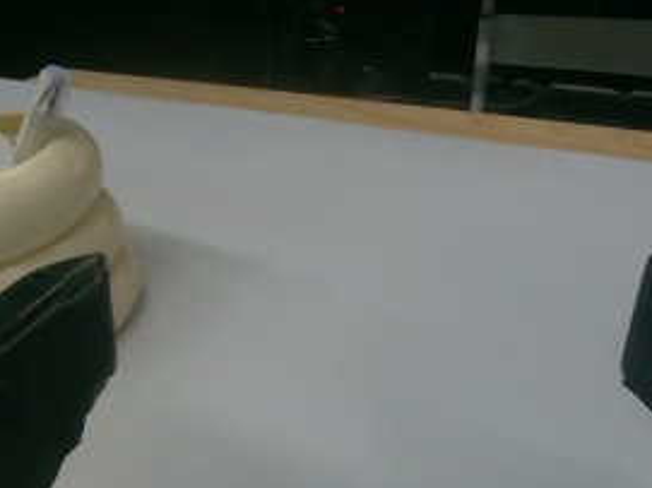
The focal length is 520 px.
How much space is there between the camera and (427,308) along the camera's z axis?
26.1 centimetres

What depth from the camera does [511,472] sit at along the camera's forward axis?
0.191 meters

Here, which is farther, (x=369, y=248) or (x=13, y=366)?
(x=369, y=248)

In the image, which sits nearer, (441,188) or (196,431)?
(196,431)

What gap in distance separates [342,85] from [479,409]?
2002 mm

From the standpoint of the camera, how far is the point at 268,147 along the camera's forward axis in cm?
41.5

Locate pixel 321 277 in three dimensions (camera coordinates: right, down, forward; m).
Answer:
(-0.003, 0.018, 0.285)

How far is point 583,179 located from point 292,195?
7.61 inches

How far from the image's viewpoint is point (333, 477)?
0.194 m

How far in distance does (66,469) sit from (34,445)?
162mm

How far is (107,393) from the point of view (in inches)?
9.04

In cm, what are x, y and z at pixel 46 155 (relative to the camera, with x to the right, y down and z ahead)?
(-11.2, -3.6, 20.6)

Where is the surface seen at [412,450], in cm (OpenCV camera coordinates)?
(3.3, 7.9, 20.0)

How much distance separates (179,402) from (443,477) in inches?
4.44

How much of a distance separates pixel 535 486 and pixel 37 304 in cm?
18.0

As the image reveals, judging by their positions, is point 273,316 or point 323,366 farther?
point 273,316

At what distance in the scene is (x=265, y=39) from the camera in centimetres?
157.6

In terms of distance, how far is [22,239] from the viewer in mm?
197

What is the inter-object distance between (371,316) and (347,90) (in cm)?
197.7

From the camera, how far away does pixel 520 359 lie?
9.13 inches

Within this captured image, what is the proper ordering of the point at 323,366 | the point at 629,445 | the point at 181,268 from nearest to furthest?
1. the point at 629,445
2. the point at 323,366
3. the point at 181,268

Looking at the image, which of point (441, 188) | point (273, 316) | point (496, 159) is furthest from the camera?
point (496, 159)

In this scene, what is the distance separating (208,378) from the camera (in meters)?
0.234
